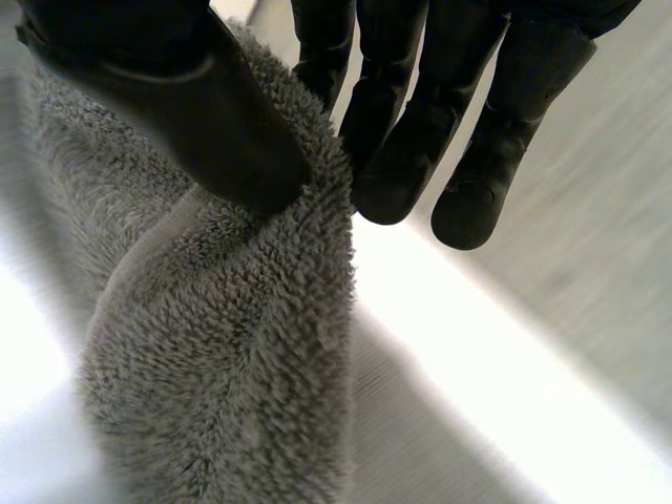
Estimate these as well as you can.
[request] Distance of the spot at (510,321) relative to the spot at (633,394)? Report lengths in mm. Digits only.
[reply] 198
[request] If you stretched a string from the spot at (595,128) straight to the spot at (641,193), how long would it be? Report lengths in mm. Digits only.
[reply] 101
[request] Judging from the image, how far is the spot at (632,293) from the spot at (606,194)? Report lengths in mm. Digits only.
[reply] 131
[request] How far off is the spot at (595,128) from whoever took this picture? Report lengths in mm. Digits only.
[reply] 540
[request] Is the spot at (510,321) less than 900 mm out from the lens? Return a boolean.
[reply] True
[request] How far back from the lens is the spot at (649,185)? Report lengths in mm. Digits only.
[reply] 511
